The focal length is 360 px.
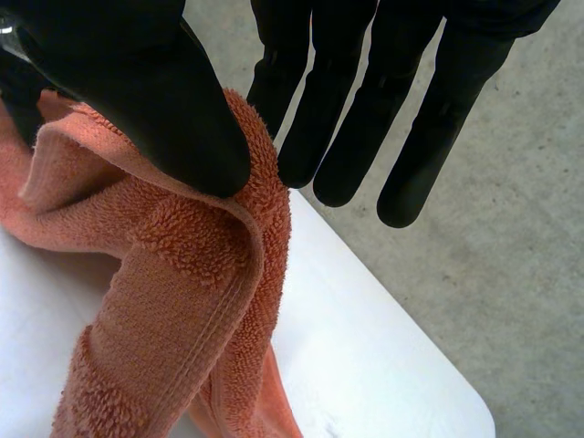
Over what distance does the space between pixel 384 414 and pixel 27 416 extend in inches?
15.14

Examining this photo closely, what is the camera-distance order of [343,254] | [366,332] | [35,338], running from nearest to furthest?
1. [35,338]
2. [366,332]
3. [343,254]

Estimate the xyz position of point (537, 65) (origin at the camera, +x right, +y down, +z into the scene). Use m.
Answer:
(0.394, -0.240, 0.565)

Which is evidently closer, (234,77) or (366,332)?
(366,332)

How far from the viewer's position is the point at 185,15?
0.883 m

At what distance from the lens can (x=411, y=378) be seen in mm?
556

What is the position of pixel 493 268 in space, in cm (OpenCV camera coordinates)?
(36.4, 9.4, 63.6)

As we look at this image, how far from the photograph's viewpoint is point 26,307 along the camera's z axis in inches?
10.94

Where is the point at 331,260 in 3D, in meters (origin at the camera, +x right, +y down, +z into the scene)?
(0.079, 0.082, 0.663)

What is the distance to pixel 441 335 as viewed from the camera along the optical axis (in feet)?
2.280

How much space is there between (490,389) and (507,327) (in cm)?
12.9

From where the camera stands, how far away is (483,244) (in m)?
0.638

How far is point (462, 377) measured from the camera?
67.5 centimetres

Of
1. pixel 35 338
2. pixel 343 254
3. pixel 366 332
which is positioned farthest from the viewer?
pixel 343 254

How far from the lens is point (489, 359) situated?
659mm

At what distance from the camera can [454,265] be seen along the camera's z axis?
0.666m

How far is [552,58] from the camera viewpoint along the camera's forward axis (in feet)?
1.820

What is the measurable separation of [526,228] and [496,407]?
0.342 metres

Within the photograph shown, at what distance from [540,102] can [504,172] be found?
12.0 centimetres

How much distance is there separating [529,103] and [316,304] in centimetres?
47.1

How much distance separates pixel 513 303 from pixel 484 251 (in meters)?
0.102

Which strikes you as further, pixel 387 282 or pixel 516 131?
pixel 387 282

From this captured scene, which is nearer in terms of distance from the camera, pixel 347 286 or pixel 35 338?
pixel 35 338
